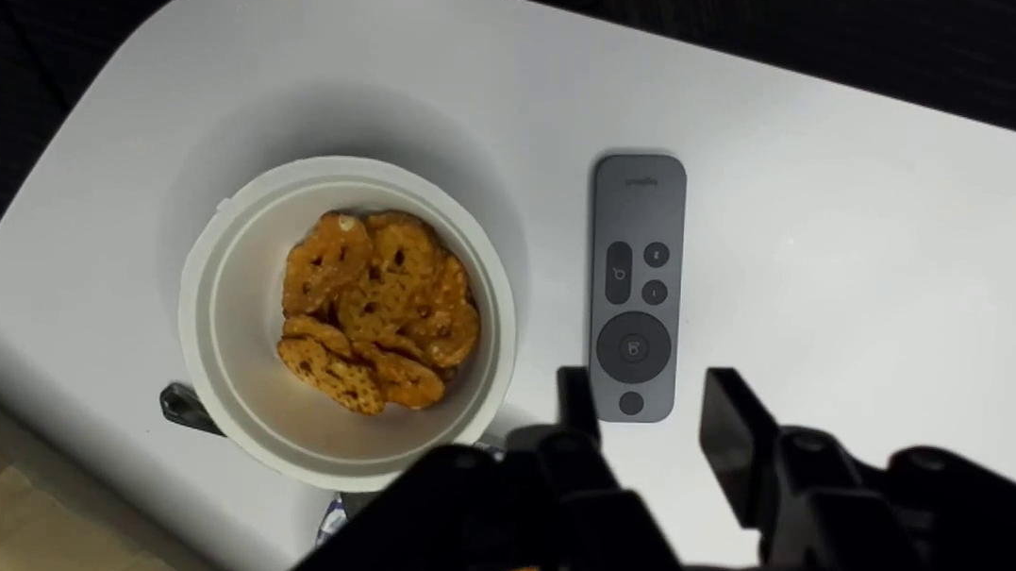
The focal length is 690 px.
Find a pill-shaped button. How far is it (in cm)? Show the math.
Pixel: (618, 273)
Edges: (616, 303), (620, 241)
Span in pixels = √((620 − 616)² + (303 − 241)²) = 62 px
Actual span ≈ 3.2 cm
Depth = focal length × actual span / span in pixels = 690 × 3.2 / 62 = 35.6 cm
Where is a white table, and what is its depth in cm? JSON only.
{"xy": [901, 277], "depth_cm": 36.3}
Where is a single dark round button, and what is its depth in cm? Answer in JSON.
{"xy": [632, 404], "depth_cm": 37.5}
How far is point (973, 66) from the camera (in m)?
1.05
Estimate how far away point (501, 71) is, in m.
0.35
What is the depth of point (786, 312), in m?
0.37
